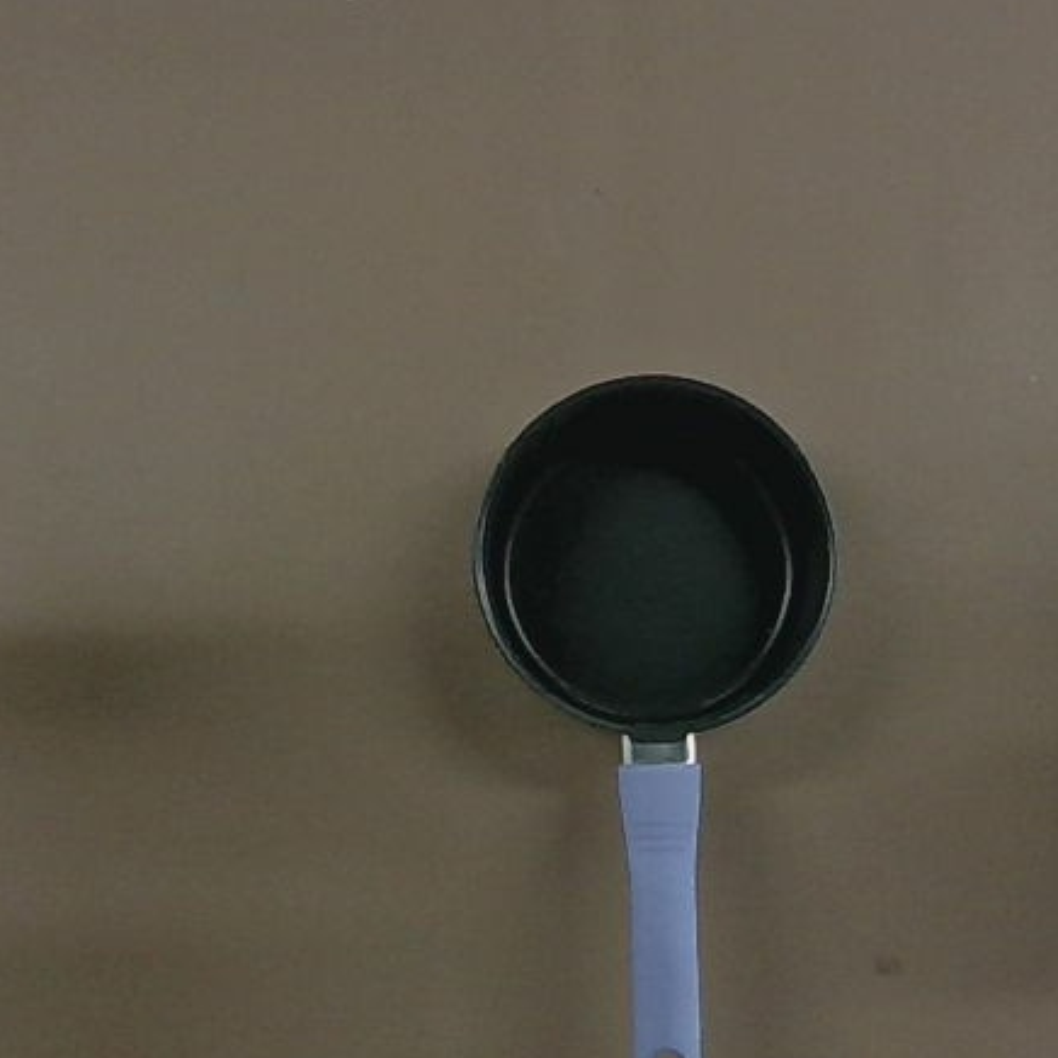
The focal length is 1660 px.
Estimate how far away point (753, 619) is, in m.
0.868
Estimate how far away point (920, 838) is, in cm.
85.8
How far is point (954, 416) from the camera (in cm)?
88.9
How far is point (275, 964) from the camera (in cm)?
85.0
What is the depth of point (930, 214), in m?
0.900
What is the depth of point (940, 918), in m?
0.855
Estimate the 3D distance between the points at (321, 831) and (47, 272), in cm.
33.3
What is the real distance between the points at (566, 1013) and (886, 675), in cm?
23.9
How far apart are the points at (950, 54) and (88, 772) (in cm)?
60.3
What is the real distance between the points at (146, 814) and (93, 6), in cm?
44.2
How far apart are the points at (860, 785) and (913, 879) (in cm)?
5.5
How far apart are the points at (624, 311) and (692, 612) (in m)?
0.166
